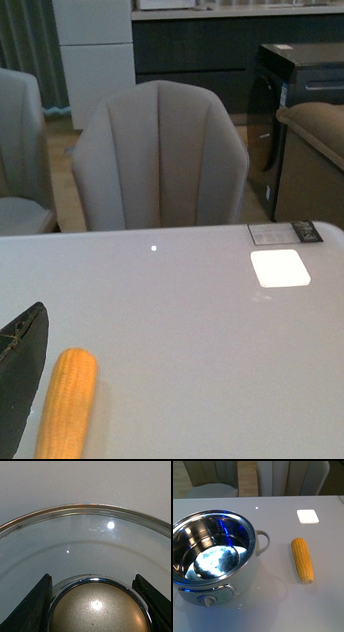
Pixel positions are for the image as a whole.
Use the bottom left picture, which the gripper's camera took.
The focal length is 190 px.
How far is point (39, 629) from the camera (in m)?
0.071
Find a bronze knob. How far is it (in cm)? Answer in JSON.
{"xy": [98, 619], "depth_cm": 7.4}
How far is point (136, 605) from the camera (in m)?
0.078
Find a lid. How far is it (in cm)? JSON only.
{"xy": [84, 538], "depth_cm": 19.5}
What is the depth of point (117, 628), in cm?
7.2
